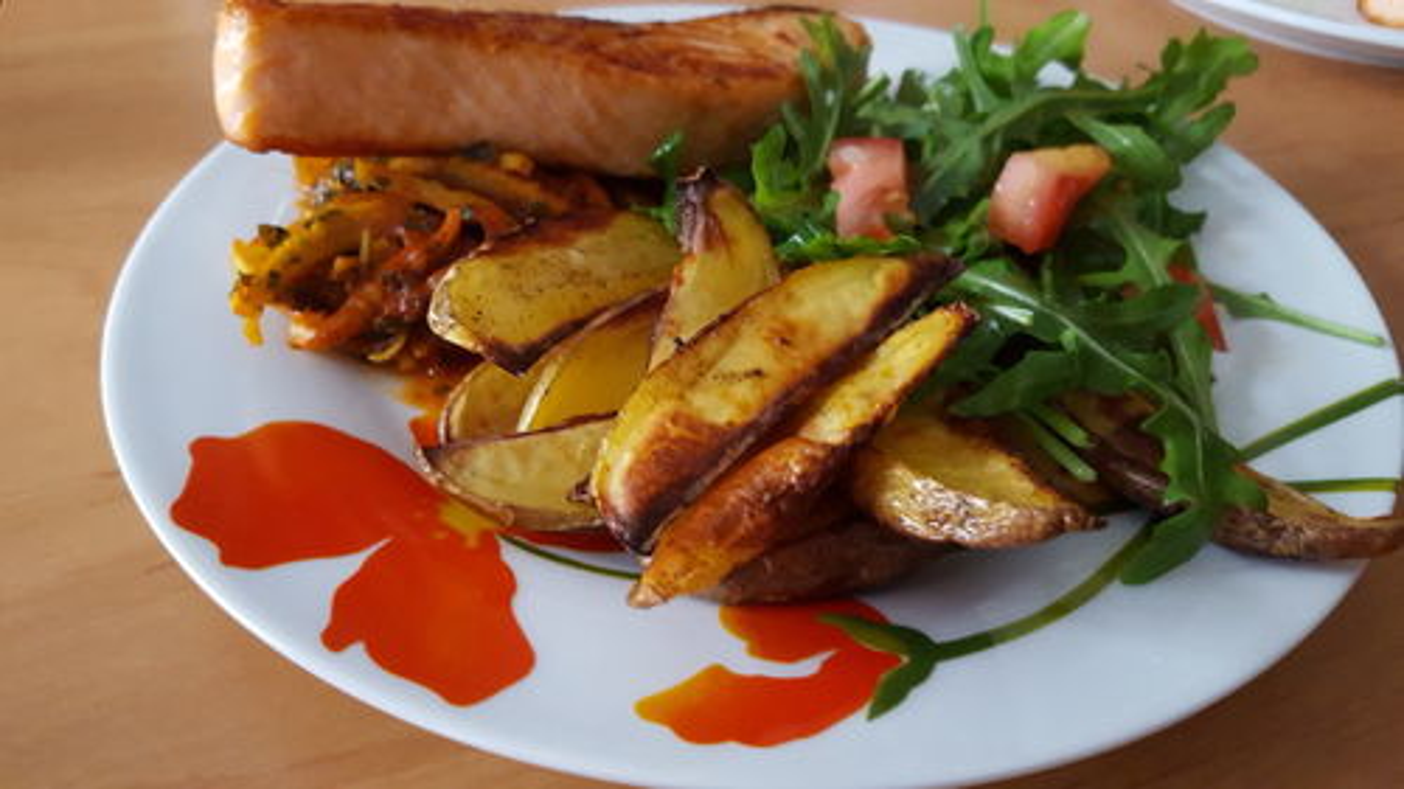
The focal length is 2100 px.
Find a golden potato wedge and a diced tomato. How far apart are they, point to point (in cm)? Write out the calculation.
Golden potato wedge: at (745, 383), depth: about 36.6 cm
Diced tomato: at (1043, 195), depth: about 45.2 cm
Difference across the image: about 7.8 cm
Depth difference = 45.2 - 36.6 = 8.6 cm
Straight-line distance = sqrt(difference across the image^2 + depth difference^2) = sqrt(7.8^2 + 8.6^2) = 11.6 cm
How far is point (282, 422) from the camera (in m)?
0.411
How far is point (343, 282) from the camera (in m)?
0.449
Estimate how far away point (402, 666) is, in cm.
35.7
